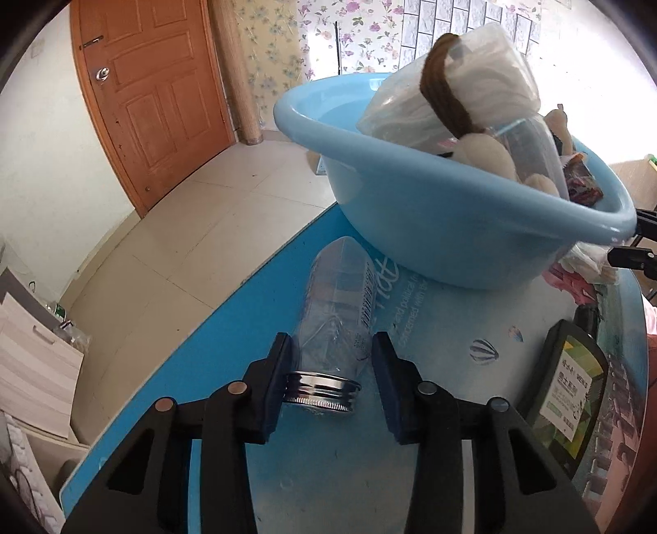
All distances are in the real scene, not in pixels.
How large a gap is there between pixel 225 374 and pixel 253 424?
0.08 meters

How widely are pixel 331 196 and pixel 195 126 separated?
1027 mm

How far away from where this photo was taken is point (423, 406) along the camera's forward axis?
6.7 cm

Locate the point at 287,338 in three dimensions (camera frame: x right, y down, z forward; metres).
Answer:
(-0.018, 0.027, 0.104)

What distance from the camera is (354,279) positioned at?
0.402 ft

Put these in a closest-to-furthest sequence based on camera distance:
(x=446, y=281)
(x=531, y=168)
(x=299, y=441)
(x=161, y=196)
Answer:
1. (x=531, y=168)
2. (x=299, y=441)
3. (x=446, y=281)
4. (x=161, y=196)

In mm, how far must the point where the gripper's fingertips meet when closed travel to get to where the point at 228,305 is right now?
73

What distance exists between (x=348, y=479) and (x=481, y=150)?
15.3cm

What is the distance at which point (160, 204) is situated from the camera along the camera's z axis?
3.896 ft

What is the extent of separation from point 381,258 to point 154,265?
43.05 inches

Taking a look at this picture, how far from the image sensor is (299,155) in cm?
137.3

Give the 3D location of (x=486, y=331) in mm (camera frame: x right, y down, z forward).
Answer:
(97, 35, 133)

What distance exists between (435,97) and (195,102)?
5.490 feet

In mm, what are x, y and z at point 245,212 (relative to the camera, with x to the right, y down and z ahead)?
(-383, -285, 1073)

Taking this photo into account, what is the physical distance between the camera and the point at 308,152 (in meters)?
1.40

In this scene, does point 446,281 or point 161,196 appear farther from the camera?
point 161,196

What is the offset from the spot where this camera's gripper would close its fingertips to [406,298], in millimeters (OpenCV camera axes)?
(48, -21, 22)

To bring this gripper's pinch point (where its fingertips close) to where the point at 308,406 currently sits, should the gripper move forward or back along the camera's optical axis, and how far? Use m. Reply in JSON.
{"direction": "back", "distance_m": 0.042}

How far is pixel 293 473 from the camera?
0.310 ft

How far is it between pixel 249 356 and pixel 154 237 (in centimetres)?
123.0

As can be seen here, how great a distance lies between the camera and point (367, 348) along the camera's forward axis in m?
0.11

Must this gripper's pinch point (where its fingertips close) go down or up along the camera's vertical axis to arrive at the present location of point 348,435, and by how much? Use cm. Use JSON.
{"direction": "down", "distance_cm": 4.4}

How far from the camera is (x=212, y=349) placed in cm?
13.8

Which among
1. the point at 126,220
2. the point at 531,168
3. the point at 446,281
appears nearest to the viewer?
the point at 531,168

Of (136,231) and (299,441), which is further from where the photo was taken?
(136,231)

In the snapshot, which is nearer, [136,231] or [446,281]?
[446,281]

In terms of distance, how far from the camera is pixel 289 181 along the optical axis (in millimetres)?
1202
